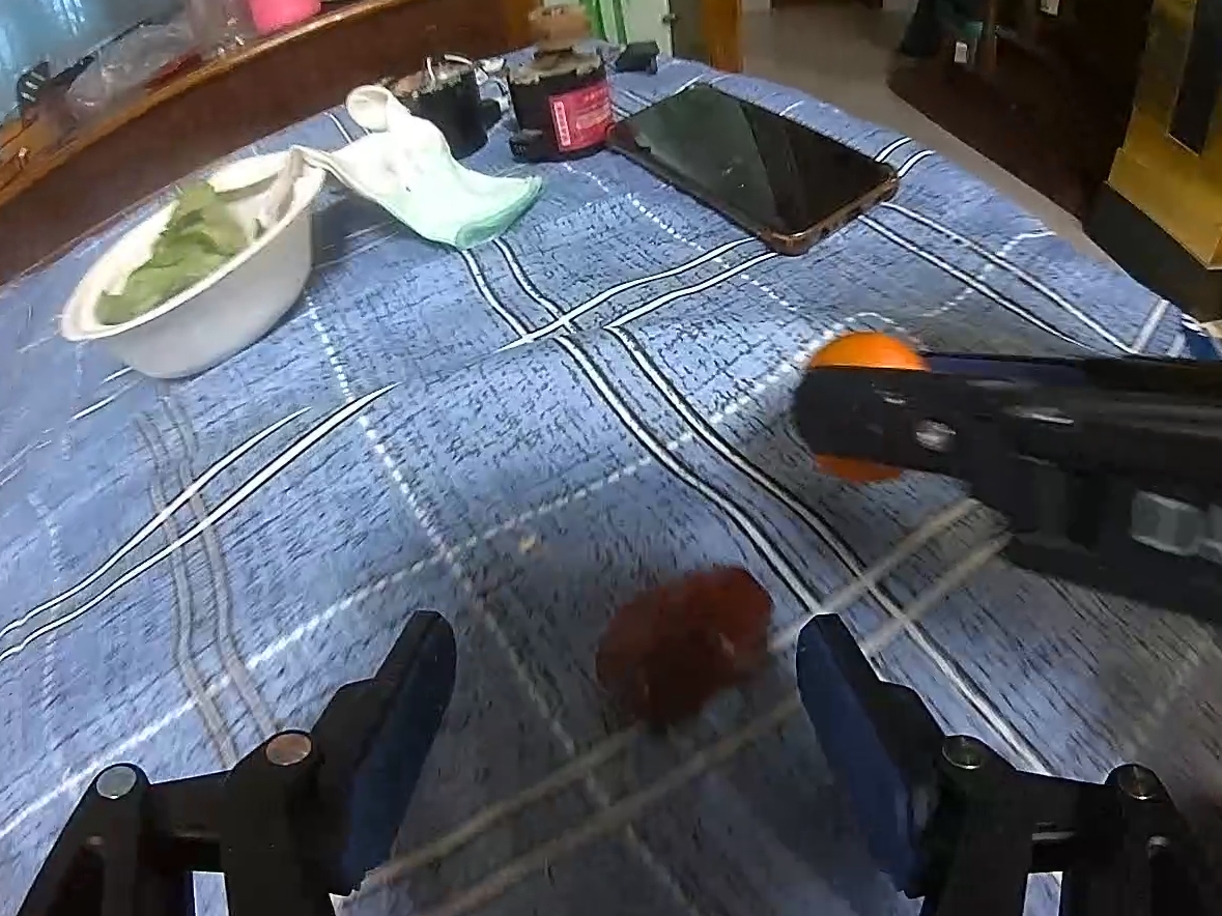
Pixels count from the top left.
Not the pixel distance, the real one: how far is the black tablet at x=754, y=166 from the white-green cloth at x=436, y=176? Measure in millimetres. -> 157
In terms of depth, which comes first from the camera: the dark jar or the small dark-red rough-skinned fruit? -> small dark-red rough-skinned fruit
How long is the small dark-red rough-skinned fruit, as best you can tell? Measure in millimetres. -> 44
